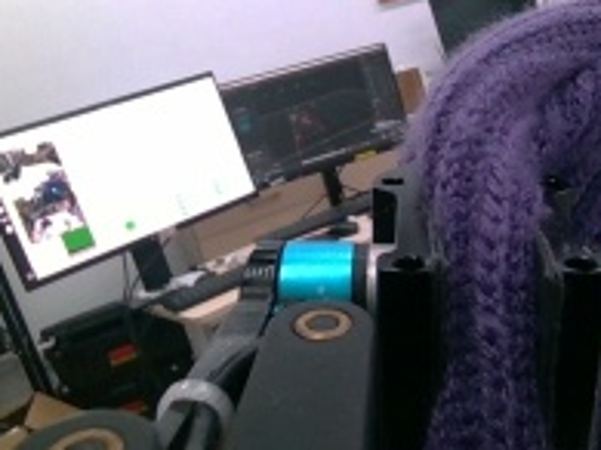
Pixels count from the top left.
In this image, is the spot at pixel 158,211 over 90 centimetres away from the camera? Yes
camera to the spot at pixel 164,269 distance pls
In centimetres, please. Somewhere near 186.1 centimetres.
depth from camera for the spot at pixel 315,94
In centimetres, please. About 198.7 centimetres from the camera.
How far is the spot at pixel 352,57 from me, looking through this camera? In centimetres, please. 199.7 centimetres.
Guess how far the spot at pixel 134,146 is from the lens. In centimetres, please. Roughly 174.2 centimetres.
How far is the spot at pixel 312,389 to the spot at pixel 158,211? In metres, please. Just about 1.744 metres.
